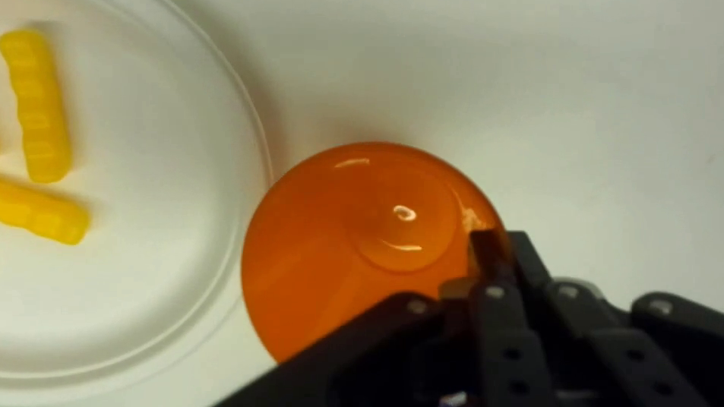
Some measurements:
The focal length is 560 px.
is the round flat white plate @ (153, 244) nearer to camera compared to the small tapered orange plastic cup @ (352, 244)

no

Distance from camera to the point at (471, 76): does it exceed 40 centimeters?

no

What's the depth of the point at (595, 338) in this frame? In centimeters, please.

about 10.1 centimeters

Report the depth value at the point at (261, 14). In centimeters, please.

about 21.3 centimeters

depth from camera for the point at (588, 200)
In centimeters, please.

about 26.4 centimeters

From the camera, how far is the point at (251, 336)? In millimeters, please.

about 260 millimeters

